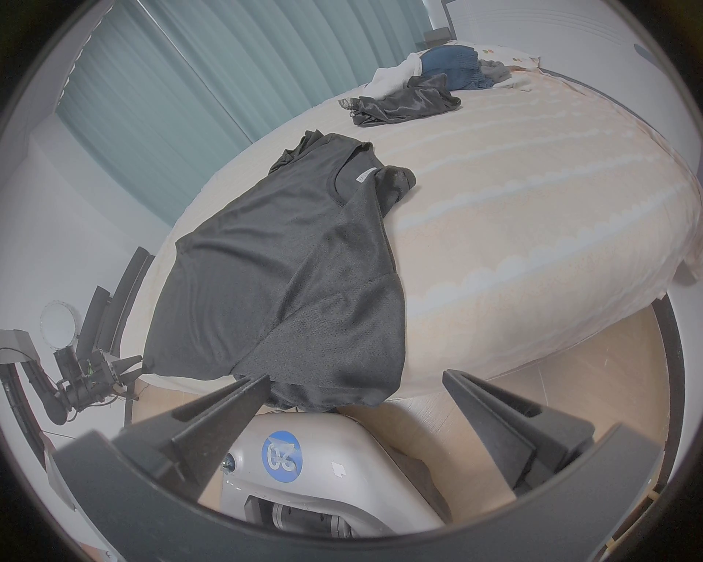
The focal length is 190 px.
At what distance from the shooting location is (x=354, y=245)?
0.164 metres

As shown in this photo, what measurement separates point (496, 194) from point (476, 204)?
0.026m

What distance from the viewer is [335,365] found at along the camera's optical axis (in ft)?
0.429

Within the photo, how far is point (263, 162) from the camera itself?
53.7 cm

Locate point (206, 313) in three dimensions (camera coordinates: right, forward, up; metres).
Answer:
(-0.209, 0.232, -0.046)

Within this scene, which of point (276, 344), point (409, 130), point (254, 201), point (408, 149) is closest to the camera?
point (276, 344)

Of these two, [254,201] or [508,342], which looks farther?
[254,201]

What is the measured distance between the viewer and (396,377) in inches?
4.98

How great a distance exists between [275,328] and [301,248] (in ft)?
0.303

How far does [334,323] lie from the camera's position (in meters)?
0.140

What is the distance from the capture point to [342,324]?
138 millimetres

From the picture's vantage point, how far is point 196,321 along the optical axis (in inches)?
9.26

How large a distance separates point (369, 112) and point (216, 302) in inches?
17.90

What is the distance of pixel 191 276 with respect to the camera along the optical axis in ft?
1.032

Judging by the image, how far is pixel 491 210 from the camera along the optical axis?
0.136m

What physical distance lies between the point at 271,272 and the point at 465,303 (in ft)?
0.637

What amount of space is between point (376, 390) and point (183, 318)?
0.330m

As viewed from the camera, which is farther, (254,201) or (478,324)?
(254,201)

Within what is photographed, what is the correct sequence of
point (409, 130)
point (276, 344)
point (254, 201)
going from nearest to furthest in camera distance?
point (276, 344) < point (409, 130) < point (254, 201)

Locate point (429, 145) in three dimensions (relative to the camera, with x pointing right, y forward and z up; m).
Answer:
(0.111, 0.221, 0.193)

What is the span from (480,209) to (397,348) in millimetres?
138

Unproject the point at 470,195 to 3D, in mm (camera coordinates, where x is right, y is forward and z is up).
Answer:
(114, 152, 81)
